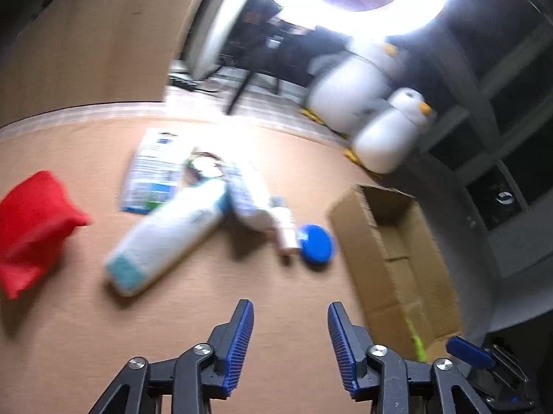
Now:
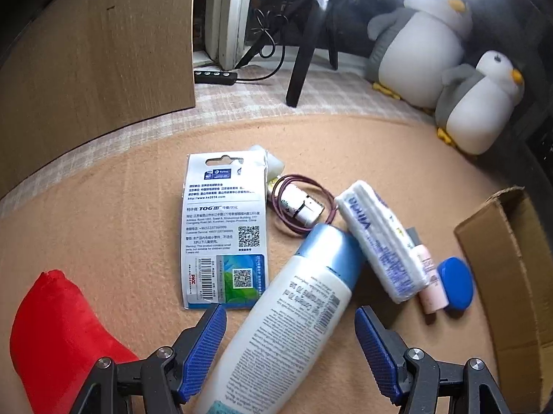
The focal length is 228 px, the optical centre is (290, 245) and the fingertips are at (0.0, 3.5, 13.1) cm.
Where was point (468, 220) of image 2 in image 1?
[338, 204]
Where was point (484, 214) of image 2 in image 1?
[346, 197]
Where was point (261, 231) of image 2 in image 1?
[178, 174]
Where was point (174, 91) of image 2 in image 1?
[153, 87]
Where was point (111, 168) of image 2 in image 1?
[98, 126]
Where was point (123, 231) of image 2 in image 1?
[95, 164]
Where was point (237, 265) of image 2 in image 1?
[159, 189]
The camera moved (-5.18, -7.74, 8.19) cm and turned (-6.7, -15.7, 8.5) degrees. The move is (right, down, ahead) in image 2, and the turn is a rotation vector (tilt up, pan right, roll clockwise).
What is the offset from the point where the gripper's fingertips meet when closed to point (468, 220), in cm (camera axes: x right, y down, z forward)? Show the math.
In image 1: (338, 204)
Lens distortion: too large to triangulate
Depth by eye ~ 17.8 cm
Right of the camera ~ 18.0 cm
Down from the camera ~ -2.5 cm
Offset = (right, down, depth) - fingertips = (18.0, -2.5, 17.8) - (0.0, 3.5, 13.1) = (18.0, -6.0, 4.7) cm
If I closed now, would that point be between the fingertips? no
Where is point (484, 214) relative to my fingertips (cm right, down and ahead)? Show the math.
In image 1: (346, 197)
Lens distortion: too large to triangulate
Depth by eye ~ 15.0 cm
Right of the camera ~ 17.7 cm
Down from the camera ~ -2.8 cm
Offset = (right, down, depth) - fingertips = (17.7, -2.8, 15.0) - (0.0, 3.5, 13.1) = (17.7, -6.3, 1.9) cm
If I closed now, would that point be between the fingertips? no
